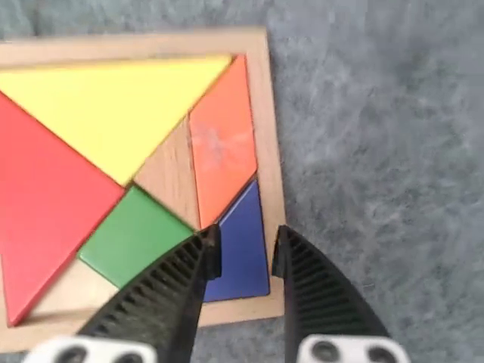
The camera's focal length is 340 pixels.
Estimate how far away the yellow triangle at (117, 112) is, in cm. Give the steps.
True size ≈ 5.2 cm
Edge pixels: (115, 61), (122, 185)
Size in the image = sqrt((122 - 115)^2 + (185 - 61)^2) = 124 px
Distance from the camera = focal length * true size / size in the image = 340 * 5.2 / 124 = 14.3 cm
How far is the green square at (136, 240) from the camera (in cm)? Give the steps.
True size ≈ 3.6 cm
Edge pixels: (106, 278), (163, 208)
Size in the image = sqrt((163 - 106)^2 + (278 - 208)^2) = 90 px
Distance from the camera = focal length * true size / size in the image = 340 * 3.6 / 90 = 13.6 cm
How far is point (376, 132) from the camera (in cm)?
15.5
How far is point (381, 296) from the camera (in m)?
0.153
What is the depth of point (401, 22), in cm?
15.8
